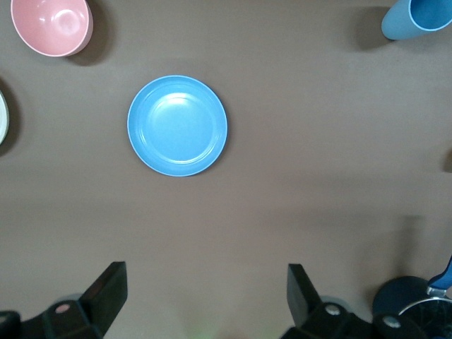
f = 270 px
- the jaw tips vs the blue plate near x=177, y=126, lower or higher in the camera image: lower
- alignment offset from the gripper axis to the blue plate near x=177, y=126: 8.7 cm to the left, 10.3 cm up
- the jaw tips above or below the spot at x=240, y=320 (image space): above
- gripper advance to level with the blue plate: 40.9 cm
